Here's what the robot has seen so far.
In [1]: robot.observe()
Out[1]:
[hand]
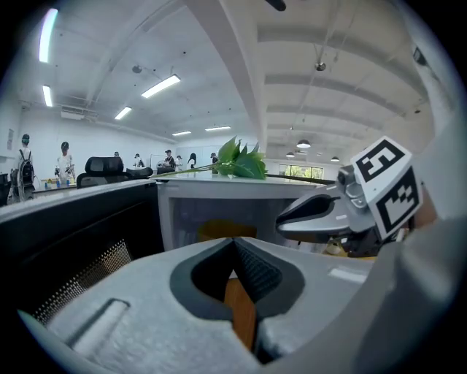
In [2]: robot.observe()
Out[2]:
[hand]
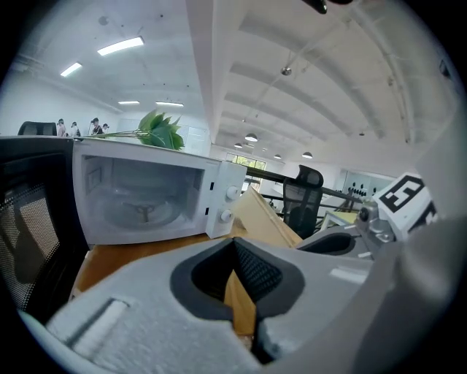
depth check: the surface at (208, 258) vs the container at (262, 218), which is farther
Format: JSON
{"value": "container at (262, 218)"}
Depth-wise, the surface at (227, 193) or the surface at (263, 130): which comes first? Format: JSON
{"value": "surface at (227, 193)"}
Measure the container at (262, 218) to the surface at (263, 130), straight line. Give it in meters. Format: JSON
{"value_m": 6.06}
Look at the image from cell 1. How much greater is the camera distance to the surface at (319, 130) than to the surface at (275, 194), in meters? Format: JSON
{"value_m": 3.80}
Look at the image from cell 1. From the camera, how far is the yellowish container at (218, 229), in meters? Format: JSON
{"value_m": 0.35}
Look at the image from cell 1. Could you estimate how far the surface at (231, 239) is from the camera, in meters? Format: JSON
{"value_m": 0.10}
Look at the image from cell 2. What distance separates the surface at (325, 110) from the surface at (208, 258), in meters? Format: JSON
{"value_m": 4.91}
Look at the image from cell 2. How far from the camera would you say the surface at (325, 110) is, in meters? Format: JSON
{"value_m": 2.72}
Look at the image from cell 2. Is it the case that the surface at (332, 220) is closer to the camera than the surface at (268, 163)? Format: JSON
{"value": true}
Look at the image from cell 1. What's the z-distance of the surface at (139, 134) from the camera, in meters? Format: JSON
{"value_m": 3.98}
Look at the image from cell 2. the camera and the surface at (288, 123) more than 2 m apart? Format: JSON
{"value": true}
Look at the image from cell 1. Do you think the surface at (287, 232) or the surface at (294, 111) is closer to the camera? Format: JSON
{"value": "surface at (287, 232)"}
